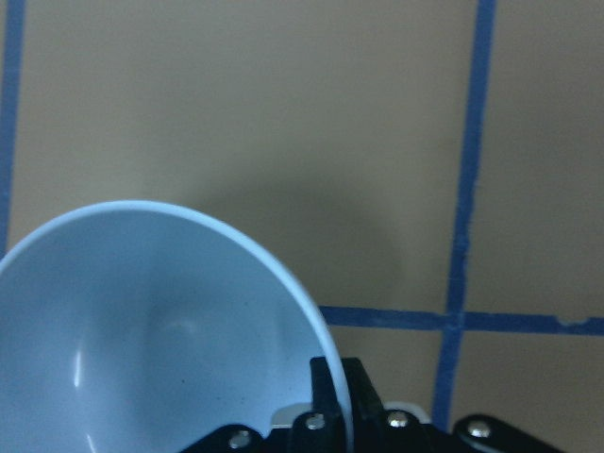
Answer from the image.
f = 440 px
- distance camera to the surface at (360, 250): 22.1cm
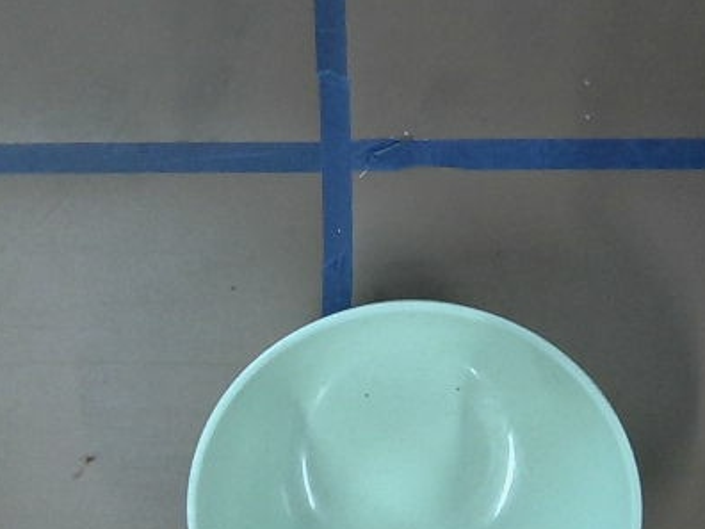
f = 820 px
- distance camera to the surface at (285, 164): 27.5cm
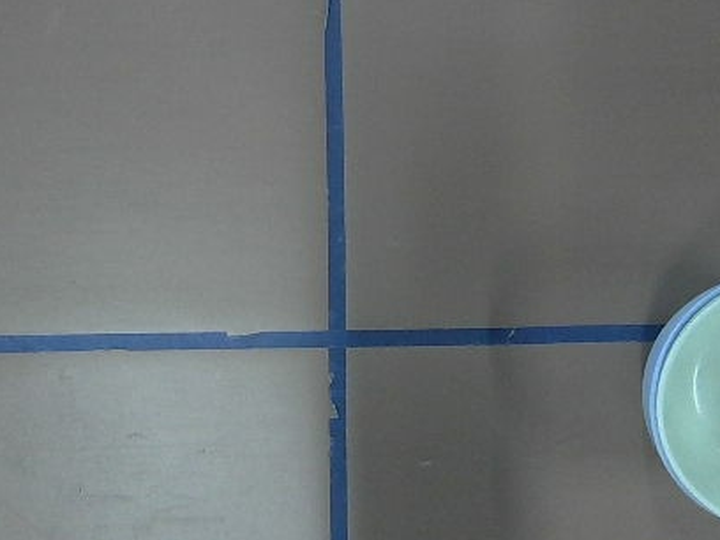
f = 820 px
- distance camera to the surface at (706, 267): 48.5cm
